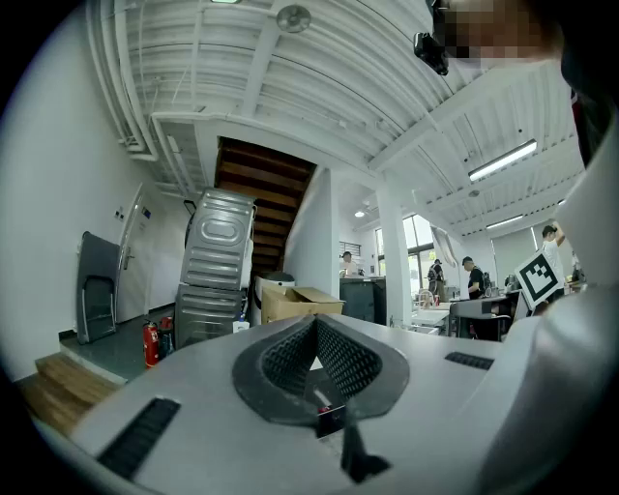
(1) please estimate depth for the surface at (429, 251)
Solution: ~13.7 feet
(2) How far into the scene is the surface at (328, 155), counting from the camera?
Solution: ~5.0 feet
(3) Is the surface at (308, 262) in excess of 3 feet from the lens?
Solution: yes
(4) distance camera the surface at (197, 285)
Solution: ~3.0 feet
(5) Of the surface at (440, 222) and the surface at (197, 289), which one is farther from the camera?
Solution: the surface at (440, 222)
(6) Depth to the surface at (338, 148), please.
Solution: ~5.2 feet
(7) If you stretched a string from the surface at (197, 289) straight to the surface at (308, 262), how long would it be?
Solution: ~4.3 feet
